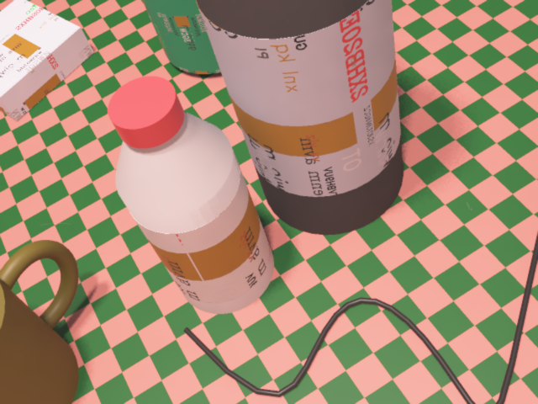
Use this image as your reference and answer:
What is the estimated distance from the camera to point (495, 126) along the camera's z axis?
436 mm

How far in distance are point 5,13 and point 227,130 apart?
22.2 centimetres

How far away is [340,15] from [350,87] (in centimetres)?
4.2

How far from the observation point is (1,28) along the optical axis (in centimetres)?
54.9

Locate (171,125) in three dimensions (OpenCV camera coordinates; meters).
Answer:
(-0.041, -0.032, 0.297)

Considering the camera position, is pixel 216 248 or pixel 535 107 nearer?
pixel 216 248

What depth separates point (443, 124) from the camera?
445mm

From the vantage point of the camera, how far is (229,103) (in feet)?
1.616

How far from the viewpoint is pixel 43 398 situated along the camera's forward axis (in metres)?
0.362

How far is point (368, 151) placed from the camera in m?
0.363

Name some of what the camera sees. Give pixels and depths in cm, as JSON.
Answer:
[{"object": "mug", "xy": [32, 338], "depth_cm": 35.0}]

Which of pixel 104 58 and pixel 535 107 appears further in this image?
pixel 104 58

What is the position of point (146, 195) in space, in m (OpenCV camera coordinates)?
(-0.055, -0.003, 0.315)

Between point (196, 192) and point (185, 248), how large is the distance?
38mm

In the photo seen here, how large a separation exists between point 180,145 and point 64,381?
0.517 ft

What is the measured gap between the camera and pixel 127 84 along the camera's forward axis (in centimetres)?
30.6

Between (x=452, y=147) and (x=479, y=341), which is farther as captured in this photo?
(x=452, y=147)

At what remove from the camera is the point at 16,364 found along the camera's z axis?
0.337 metres
